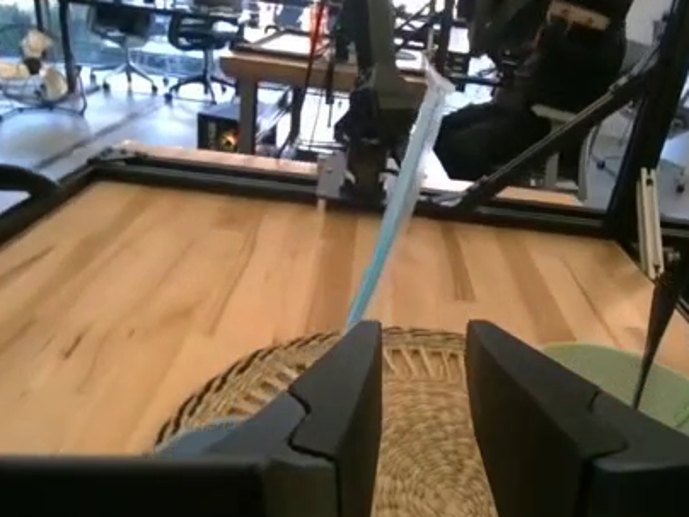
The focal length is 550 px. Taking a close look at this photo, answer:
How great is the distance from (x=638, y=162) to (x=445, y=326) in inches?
15.44

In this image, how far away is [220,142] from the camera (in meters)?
2.629

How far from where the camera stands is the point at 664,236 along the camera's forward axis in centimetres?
73.9

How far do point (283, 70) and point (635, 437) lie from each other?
6.585 ft

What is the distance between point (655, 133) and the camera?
0.682m

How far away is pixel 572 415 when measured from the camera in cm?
6.6

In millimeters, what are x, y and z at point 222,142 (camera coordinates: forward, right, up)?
(2624, -568, 545)

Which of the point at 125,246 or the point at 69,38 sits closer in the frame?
the point at 125,246

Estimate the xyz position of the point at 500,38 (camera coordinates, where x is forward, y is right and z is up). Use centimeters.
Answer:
(43.0, 12.5, 17.5)

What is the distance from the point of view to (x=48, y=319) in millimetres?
478

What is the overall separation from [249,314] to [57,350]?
15.6 cm

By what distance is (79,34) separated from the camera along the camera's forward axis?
13.848ft

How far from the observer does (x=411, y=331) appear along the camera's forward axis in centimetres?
50.1

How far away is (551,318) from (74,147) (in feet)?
11.528

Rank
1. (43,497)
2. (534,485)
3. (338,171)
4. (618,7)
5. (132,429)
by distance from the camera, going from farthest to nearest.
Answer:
(338,171) → (618,7) → (132,429) → (534,485) → (43,497)

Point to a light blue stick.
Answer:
(403, 191)

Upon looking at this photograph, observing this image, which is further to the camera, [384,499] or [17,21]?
[17,21]

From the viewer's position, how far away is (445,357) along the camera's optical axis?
474 millimetres
